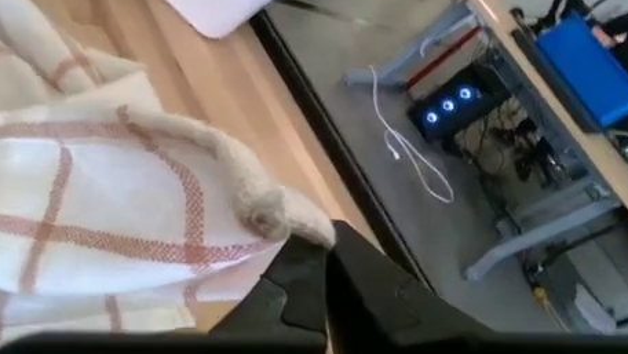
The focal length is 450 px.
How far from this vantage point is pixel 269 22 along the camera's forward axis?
0.522m

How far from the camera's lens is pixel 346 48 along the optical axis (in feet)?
9.902

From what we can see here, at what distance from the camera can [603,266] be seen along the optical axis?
3.660 metres

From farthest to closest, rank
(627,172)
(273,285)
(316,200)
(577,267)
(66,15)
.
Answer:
(577,267), (627,172), (316,200), (66,15), (273,285)

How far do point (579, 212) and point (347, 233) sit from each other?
271.1cm

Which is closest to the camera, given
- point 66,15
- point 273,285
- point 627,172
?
point 273,285

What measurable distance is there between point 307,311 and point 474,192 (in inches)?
132.72

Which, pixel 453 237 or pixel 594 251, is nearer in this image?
pixel 453 237

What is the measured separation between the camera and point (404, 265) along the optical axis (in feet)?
1.550

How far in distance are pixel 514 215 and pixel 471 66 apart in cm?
118.4

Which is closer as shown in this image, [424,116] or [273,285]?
[273,285]

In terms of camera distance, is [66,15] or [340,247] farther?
[66,15]

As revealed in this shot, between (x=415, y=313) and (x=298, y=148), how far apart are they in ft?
1.306

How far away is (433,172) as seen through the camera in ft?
9.583

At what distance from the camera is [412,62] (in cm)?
303.8

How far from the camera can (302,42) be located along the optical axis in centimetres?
264.6

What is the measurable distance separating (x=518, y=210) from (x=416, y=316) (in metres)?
3.677

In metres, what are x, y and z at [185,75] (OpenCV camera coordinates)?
(-0.117, -0.092, 0.396)

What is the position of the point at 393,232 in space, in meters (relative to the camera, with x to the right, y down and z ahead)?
(0.082, 0.058, 0.479)

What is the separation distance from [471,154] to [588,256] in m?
1.277

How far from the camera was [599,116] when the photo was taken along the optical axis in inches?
94.80

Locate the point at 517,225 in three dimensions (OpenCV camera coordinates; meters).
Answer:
(1.447, 0.344, 3.300)

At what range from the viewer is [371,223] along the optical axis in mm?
476
